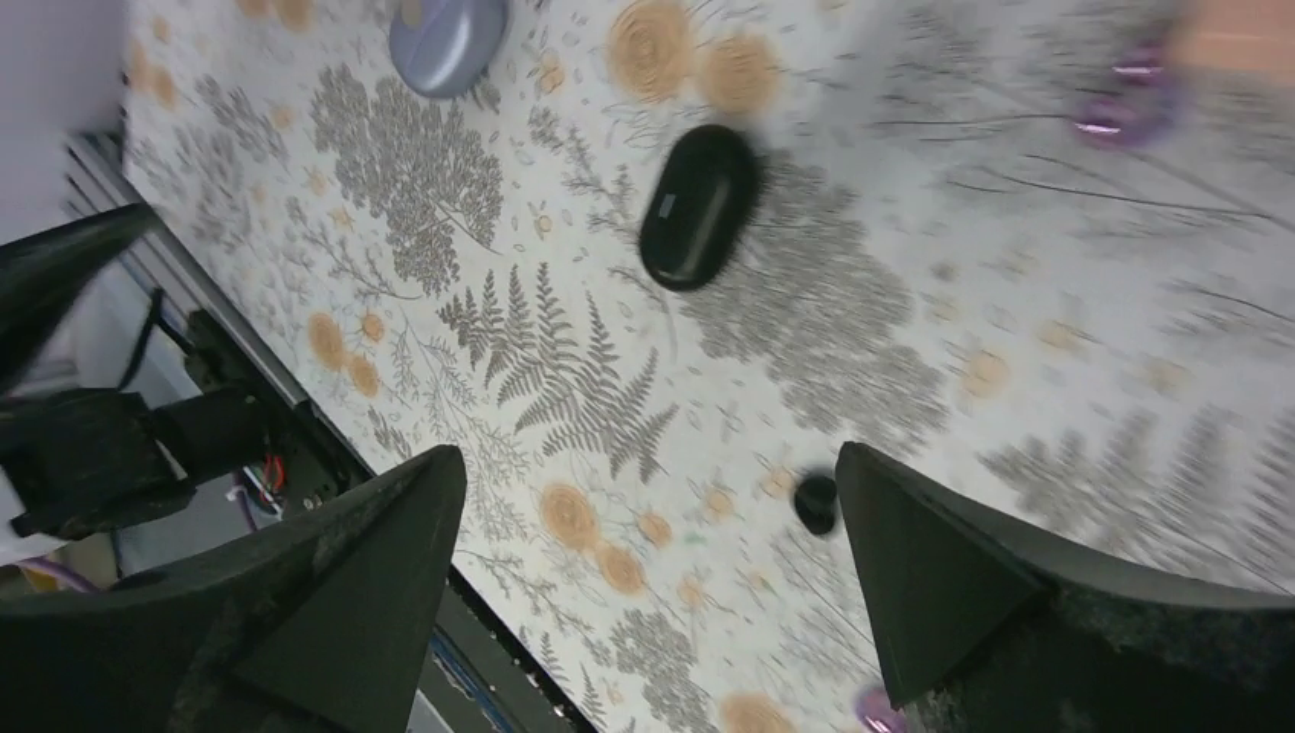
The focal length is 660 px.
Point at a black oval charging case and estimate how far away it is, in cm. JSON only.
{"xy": [707, 190], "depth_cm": 24.6}
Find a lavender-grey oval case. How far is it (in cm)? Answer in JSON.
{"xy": [446, 31], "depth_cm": 28.6}
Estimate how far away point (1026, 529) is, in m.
0.092
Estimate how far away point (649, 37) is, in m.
0.264
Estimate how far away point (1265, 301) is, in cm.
18.9
